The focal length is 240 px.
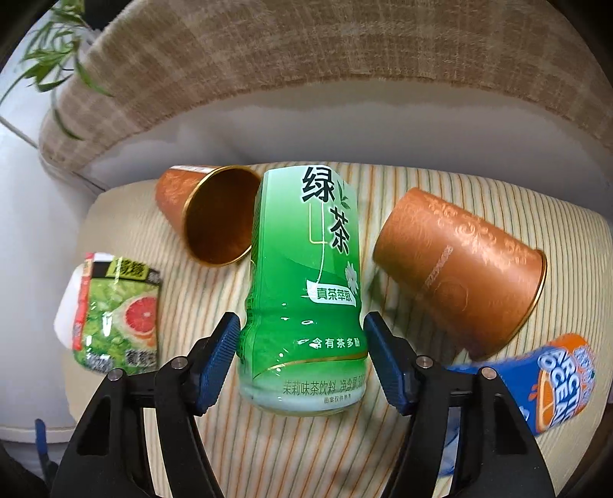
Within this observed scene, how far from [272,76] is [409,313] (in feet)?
0.635

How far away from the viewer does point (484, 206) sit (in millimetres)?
141

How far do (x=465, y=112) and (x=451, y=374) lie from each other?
181mm

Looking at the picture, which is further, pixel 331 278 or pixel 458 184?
pixel 458 184

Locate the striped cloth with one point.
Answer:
[290,451]

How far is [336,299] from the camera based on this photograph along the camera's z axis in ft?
0.316

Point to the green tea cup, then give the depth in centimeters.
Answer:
[302, 283], 9.5 centimeters

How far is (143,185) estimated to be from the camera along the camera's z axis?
265 mm

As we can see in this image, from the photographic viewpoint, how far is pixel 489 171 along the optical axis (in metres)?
0.172

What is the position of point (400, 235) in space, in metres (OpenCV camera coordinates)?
(0.047, -0.009, 0.106)

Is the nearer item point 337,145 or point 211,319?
point 211,319

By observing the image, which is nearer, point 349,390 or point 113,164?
point 349,390

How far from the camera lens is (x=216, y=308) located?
0.575 ft

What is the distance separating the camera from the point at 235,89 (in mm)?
153

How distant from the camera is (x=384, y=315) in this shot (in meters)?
0.142

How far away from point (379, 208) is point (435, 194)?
0.048 metres

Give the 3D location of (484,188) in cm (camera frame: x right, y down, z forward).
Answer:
(14.9, -5.4, 14.4)

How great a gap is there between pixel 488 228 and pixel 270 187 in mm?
108

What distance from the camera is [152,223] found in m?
0.230
